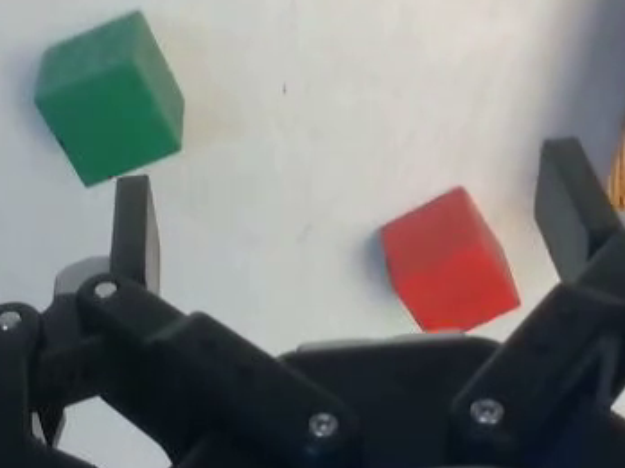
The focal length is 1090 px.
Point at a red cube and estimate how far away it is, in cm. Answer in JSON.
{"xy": [449, 259], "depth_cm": 52.9}
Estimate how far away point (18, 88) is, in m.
0.529
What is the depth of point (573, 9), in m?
0.499
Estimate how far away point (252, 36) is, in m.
0.510
